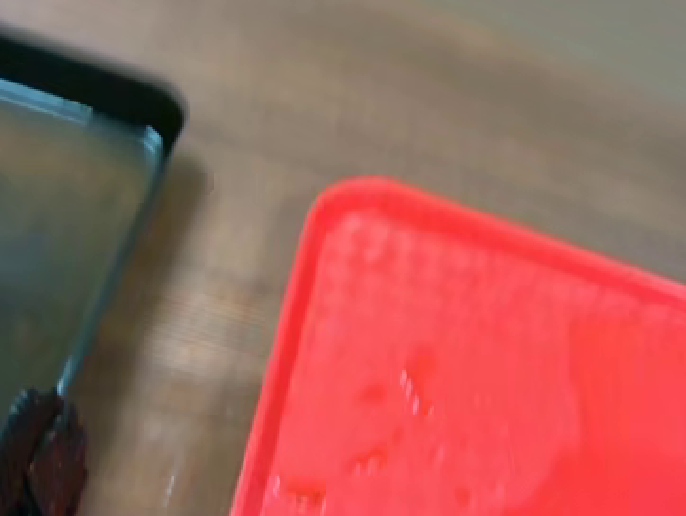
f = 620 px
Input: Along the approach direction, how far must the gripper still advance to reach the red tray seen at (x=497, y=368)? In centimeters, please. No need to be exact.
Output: 19 centimeters
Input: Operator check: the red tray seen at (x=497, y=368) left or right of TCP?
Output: Right
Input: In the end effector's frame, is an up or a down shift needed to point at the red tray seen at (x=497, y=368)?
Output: Down
